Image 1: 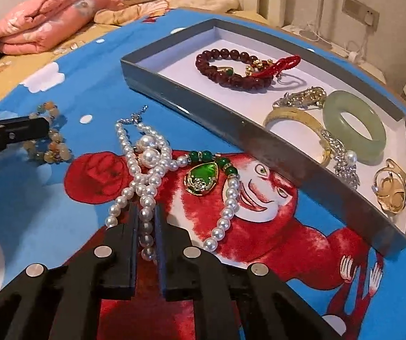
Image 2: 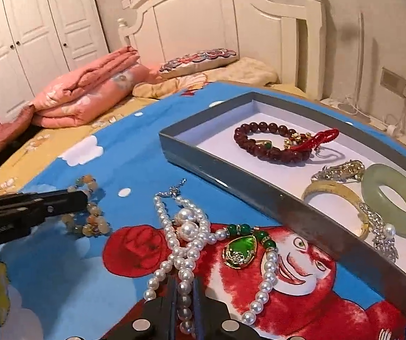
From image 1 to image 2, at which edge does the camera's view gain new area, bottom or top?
top
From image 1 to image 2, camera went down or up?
up
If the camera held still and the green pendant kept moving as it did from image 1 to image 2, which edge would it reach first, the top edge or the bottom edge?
the bottom edge
